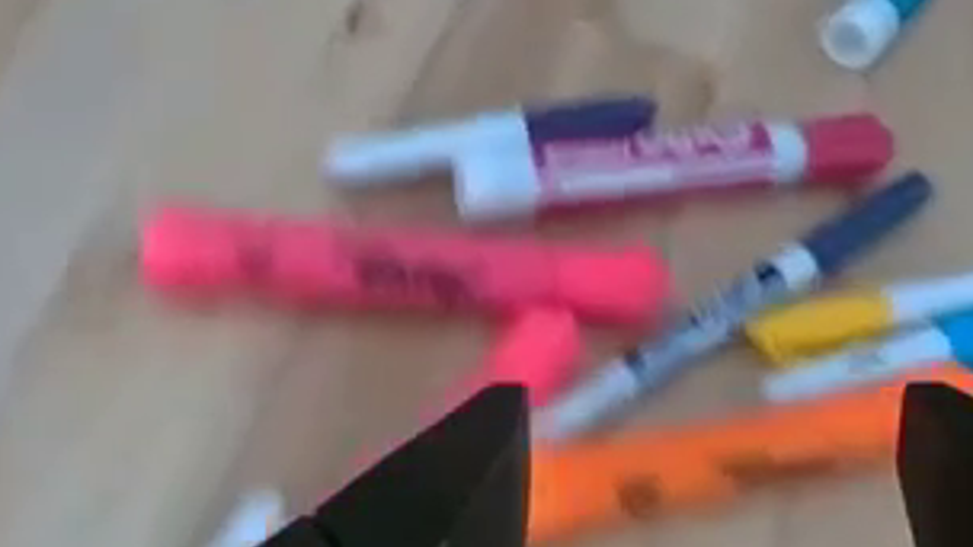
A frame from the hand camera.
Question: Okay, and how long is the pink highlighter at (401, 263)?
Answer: approximately 0.122 metres

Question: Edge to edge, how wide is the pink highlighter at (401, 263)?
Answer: approximately 0.020 metres

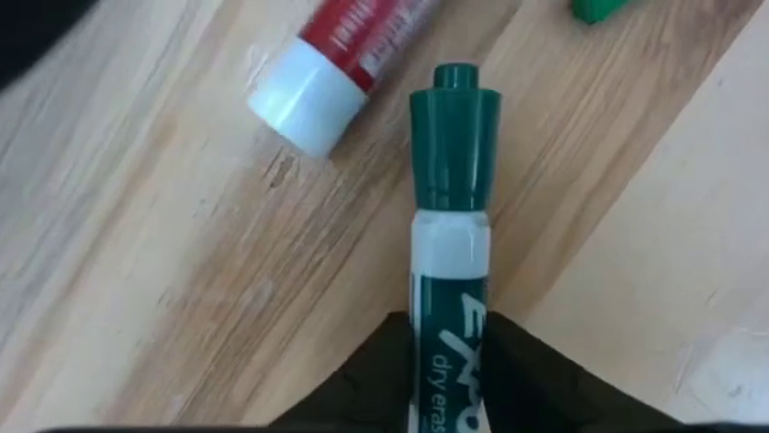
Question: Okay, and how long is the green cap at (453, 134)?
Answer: approximately 0.026 metres

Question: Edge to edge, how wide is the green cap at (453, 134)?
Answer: approximately 0.016 metres

